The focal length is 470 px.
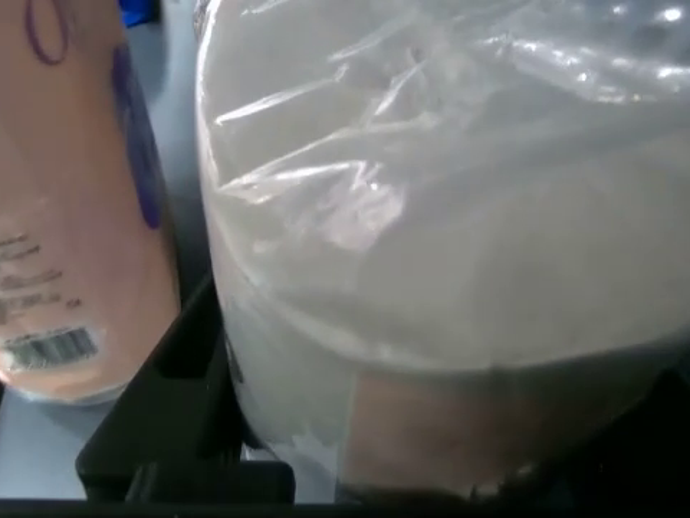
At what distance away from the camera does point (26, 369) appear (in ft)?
0.624

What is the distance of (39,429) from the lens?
0.653 ft

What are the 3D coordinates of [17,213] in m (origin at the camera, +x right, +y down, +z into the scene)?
(-0.096, -0.013, 0.144)

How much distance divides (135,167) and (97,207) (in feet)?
0.088

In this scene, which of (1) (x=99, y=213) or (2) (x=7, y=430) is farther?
(2) (x=7, y=430)

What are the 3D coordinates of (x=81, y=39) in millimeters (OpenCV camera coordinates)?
(-78, -65, 145)

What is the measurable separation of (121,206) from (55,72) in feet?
0.173

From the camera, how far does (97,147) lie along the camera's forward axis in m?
0.159

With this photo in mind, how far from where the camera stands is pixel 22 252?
0.497ft

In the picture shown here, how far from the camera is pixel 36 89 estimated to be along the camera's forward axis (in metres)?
0.133

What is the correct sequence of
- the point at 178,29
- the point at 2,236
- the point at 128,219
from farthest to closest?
the point at 178,29, the point at 128,219, the point at 2,236

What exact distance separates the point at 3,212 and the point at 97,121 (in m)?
0.039

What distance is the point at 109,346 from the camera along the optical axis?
197mm

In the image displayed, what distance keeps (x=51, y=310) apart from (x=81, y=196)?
0.044m

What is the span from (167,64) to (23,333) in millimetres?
333

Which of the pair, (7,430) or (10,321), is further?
(7,430)

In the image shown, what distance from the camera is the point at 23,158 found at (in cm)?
13.7

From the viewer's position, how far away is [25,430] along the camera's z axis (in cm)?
19.9

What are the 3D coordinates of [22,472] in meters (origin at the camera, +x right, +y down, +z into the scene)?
(-0.123, 0.082, 0.187)

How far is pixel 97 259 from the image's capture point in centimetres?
17.4

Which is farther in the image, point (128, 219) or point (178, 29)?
point (178, 29)

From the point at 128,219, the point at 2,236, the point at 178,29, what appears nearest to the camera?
the point at 2,236

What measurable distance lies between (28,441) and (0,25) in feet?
0.514
